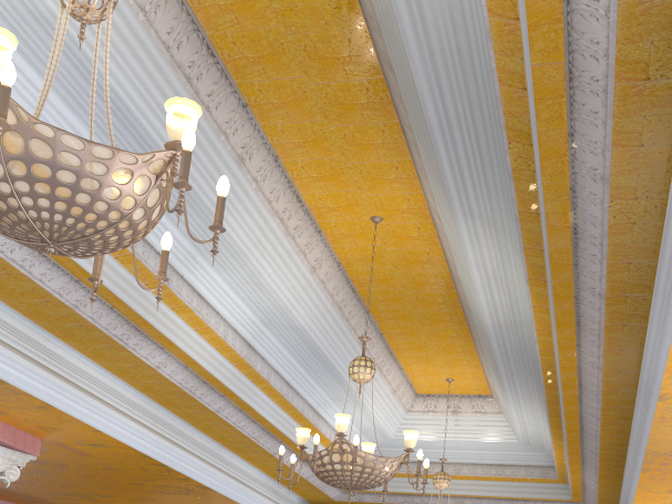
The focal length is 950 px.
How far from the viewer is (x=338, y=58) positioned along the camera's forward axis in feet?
18.9

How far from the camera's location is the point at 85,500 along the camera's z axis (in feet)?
35.4

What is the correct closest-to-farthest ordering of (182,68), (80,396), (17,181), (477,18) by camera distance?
(17,181), (477,18), (182,68), (80,396)

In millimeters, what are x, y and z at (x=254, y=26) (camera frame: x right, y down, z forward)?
(-442, -1151, 5560)

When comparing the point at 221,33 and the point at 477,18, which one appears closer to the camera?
the point at 477,18

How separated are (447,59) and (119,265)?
2.68 meters

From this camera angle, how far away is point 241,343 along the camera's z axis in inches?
319

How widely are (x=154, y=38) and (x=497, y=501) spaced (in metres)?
8.24

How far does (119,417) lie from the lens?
24.1 ft

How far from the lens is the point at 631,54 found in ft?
11.8

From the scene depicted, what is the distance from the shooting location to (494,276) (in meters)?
6.97

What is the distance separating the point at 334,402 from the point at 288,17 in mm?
5540

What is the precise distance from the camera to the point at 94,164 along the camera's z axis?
2.94 metres

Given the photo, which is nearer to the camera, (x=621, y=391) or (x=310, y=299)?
(x=621, y=391)

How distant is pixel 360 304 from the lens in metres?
8.95

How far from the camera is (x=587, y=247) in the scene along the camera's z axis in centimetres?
505

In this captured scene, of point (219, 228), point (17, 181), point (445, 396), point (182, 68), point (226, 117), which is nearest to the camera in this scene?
point (17, 181)

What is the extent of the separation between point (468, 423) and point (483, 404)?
0.97ft

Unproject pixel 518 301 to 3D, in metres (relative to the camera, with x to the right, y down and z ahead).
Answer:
(1.35, 0.37, 7.23)

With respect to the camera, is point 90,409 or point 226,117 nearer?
point 226,117

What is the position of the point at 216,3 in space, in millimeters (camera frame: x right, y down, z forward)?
(-624, -1229, 5426)

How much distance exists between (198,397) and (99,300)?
203 cm

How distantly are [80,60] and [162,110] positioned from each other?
67 centimetres
